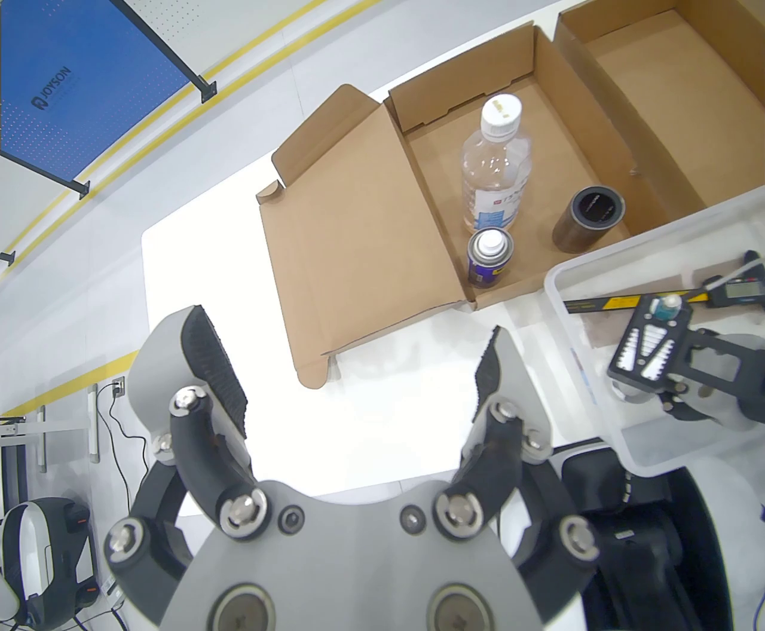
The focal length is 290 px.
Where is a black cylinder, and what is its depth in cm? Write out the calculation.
Location: (590, 218)
Edges: (570, 201), (602, 237)
Span in pixels = √((602 - 570)² + (237 - 201)²) = 48 px
Actual span ≈ 5.0 cm
Distance from the camera = focal length · actual span / span in pixels = 290 · 5.0 / 48 = 30.2 cm
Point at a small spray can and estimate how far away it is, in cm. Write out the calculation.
Location: (491, 258)
Edges: (467, 258), (511, 258)
Span in pixels = 511 - 467 = 44 px
Actual span ≈ 4.2 cm
Distance from the camera = focal length · actual span / span in pixels = 290 · 4.2 / 44 = 27.7 cm
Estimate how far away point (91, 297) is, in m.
1.949
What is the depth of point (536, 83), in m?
0.385
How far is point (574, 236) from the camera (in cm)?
30.9
